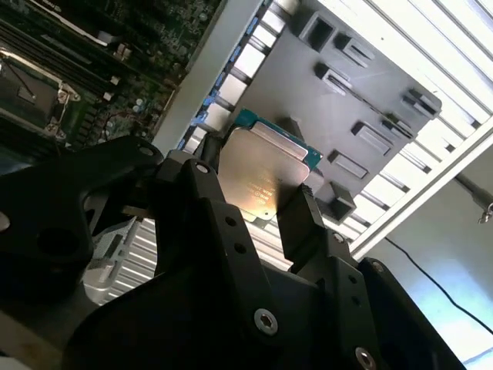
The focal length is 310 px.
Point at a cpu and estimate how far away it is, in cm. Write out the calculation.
Position in the image: (258, 177)
Edge pixels: (223, 144), (293, 188)
Apparent span = √((293 - 223)² + (188 - 144)²) = 83 px
Physical span ≈ 4.0 cm
Distance from the camera = focal length × physical span / apparent span = 310 × 4.0 / 83 = 14.9 cm
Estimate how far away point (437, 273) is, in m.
1.770
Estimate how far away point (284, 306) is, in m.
0.077
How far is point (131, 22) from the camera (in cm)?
31.0
